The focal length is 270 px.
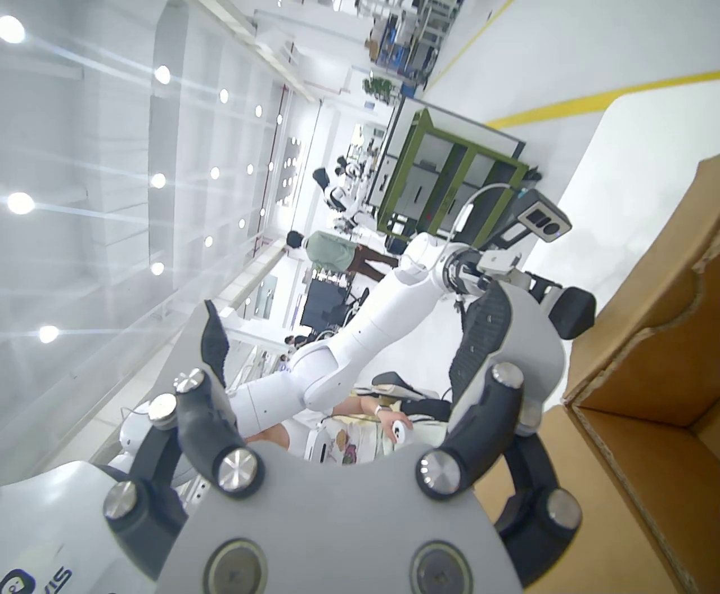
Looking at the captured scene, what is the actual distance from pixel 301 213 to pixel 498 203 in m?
5.461

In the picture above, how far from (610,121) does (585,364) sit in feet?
1.547

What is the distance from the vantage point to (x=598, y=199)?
40.9 centimetres

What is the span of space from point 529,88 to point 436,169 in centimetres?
88.8

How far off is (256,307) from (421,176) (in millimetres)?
5347

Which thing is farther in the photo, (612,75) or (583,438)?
(612,75)

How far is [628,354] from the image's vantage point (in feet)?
0.611

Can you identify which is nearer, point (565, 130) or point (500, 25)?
point (565, 130)

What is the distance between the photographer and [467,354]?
0.090 m

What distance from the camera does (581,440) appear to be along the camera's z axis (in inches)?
7.70

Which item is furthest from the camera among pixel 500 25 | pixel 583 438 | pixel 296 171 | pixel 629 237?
pixel 296 171

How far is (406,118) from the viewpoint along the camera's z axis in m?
1.521

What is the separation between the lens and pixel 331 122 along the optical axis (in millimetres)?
5819

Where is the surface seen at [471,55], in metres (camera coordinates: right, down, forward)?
(1.351, -2.622, 2.822)

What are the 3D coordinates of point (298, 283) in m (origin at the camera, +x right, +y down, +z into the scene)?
(-1.208, -0.107, 6.118)

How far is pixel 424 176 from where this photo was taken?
1.629 meters

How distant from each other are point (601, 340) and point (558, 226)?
15.5 cm

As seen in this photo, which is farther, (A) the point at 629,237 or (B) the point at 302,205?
(B) the point at 302,205

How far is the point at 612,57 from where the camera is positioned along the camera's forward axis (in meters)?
1.039

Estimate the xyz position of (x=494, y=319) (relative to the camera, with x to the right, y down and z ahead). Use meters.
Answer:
(0.047, 0.010, 0.086)

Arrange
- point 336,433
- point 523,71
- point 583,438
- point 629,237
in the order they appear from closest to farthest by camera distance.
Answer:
point 583,438
point 629,237
point 336,433
point 523,71

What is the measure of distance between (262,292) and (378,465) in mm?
6468

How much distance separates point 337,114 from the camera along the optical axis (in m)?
5.761
